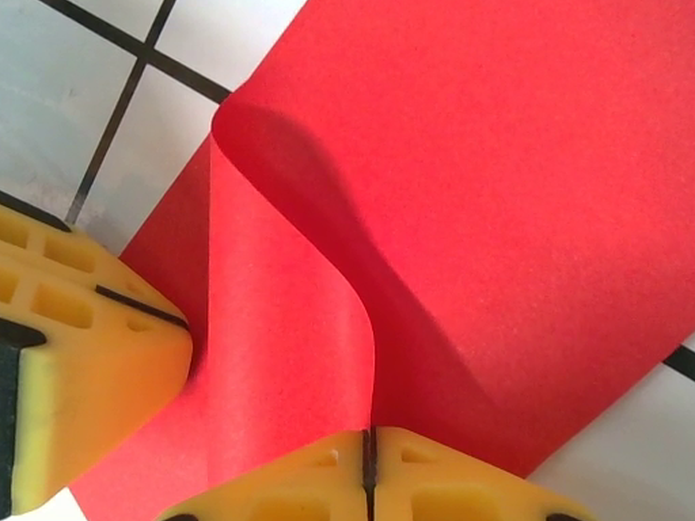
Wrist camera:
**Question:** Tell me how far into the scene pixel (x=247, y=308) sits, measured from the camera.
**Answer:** Maybe 101 mm.

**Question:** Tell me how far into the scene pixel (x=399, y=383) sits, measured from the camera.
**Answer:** Maybe 97 mm.

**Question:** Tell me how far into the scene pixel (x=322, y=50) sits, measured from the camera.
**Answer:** Maybe 109 mm.

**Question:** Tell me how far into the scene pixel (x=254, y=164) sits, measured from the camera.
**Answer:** Maybe 110 mm.

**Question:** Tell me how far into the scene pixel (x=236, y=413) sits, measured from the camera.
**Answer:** Maybe 102 mm.

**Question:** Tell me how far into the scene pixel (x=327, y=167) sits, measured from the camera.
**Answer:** Maybe 106 mm.

